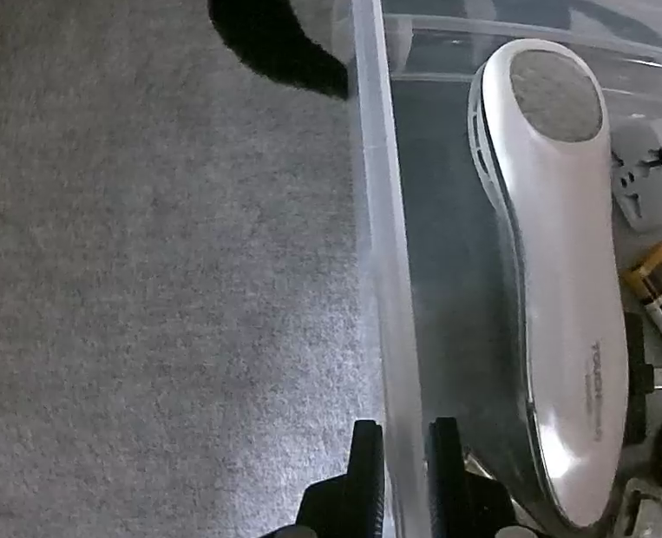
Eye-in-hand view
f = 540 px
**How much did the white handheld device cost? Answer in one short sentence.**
I can't tell its price from the photo.

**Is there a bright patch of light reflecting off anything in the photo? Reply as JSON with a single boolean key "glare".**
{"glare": true}

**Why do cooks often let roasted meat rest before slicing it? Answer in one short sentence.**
Resting helps the meat keep more of its juices when it is cut.

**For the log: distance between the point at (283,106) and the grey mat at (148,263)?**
68 mm

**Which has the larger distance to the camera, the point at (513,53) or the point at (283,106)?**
the point at (283,106)

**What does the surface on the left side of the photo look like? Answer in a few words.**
Grey, carpet-like fabric

